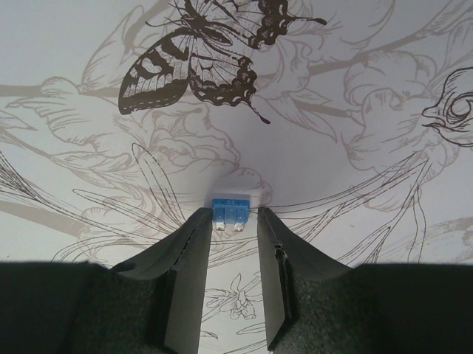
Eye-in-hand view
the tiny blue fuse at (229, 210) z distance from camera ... 146mm
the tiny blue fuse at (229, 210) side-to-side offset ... right by 1mm
